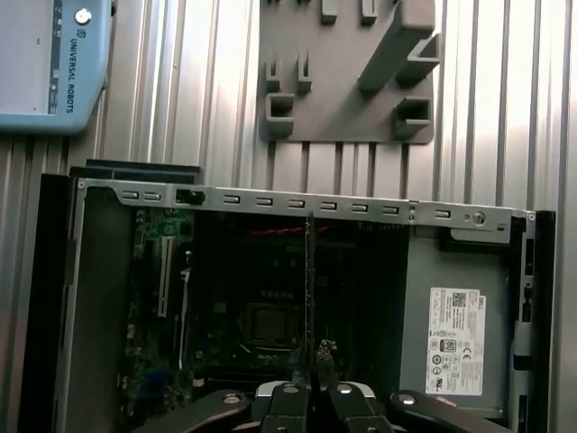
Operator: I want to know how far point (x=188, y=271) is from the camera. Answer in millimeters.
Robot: Roughly 329 millimeters.
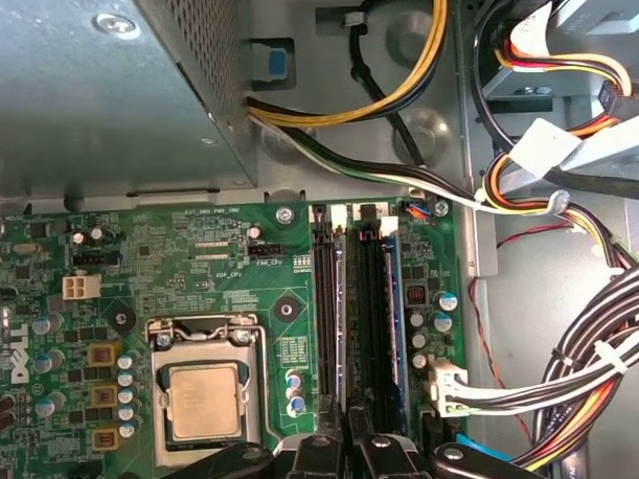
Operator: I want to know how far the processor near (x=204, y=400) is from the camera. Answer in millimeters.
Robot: Roughly 179 millimeters.
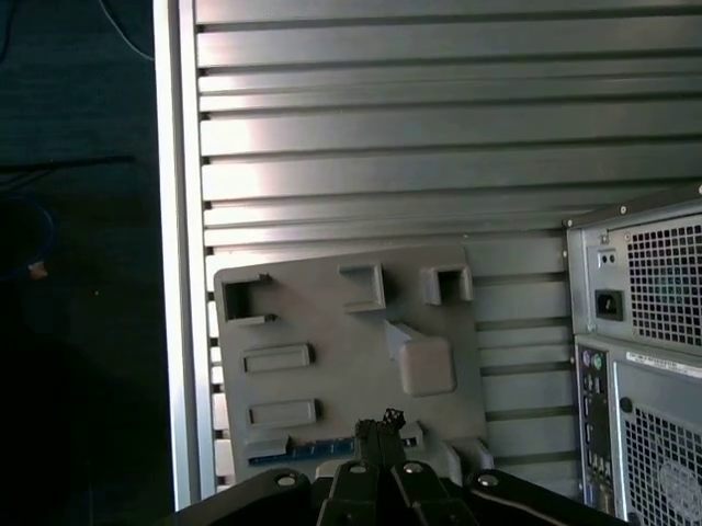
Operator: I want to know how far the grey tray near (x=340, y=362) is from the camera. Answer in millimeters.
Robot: Roughly 371 millimeters.
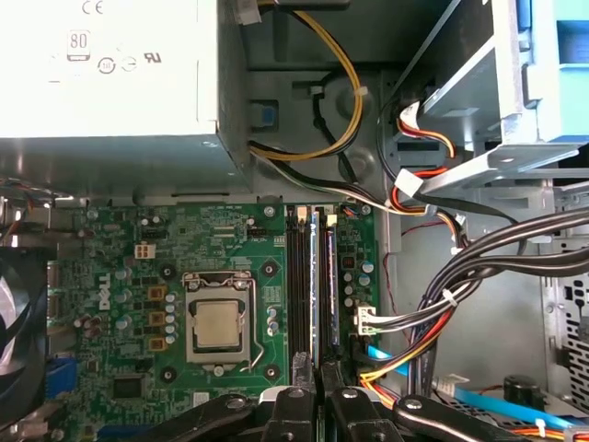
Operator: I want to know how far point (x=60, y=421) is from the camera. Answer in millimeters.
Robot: Roughly 254 millimeters.
